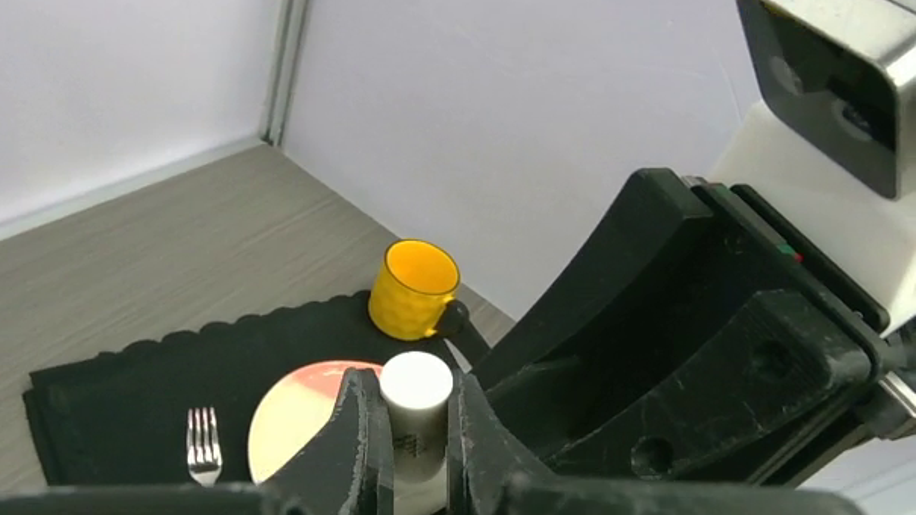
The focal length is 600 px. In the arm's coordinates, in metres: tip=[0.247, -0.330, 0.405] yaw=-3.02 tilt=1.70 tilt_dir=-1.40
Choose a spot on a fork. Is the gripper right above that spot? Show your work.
Fork: pixel (205, 458)
Spot straight below the gripper: below the picture
Gap right in the picture ≈ -0.078 m
Gap up in the picture ≈ 0.196 m
Picture right, in the arm's axes = (cos(yaw), sin(yaw)) = (cos(-3.02), sin(-3.02)) = (-0.993, -0.121)
Picture up, in the arm's axes = (-sin(yaw), cos(yaw)) = (0.121, -0.993)
Move = gap right · picture right + gap up · picture up = -0.078 · (-0.993, -0.121) + 0.196 · (0.121, -0.993) = (0.101, -0.185) m
New position = tip + move = (0.247, -0.330) + (0.101, -0.185) = (0.348, -0.515) m
Length of the move = √(0.101² + (-0.185)²) = 0.211 m
Lined up (within 0.02 m)? 0.211 ≥ 0.02, so no
